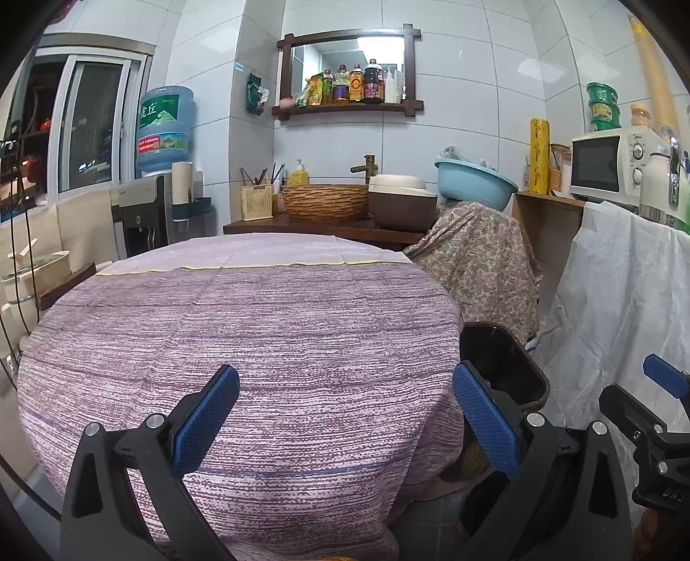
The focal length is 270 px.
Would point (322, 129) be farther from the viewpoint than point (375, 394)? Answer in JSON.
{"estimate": true}
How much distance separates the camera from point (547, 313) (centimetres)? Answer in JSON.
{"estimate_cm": 95.6}
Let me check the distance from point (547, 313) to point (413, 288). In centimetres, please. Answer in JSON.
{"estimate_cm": 97.3}
